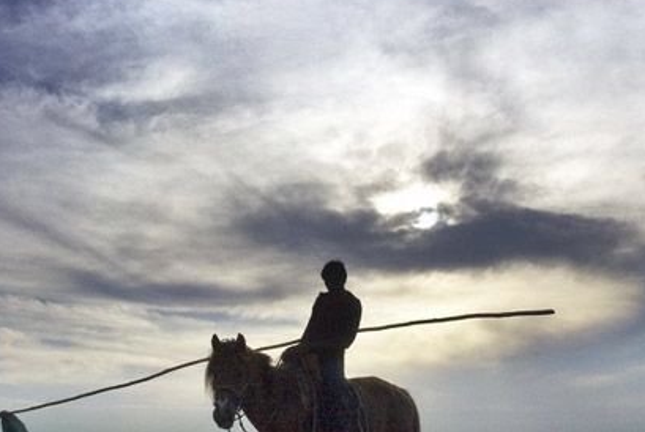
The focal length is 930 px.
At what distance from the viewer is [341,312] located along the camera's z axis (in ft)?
43.2

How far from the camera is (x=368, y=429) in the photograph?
1373 cm

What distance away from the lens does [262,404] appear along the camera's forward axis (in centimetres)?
1249

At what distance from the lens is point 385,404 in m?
14.6

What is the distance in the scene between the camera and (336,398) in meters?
13.1

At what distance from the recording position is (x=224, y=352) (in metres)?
12.3

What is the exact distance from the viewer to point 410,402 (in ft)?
49.4

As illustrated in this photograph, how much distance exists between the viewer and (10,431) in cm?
1310
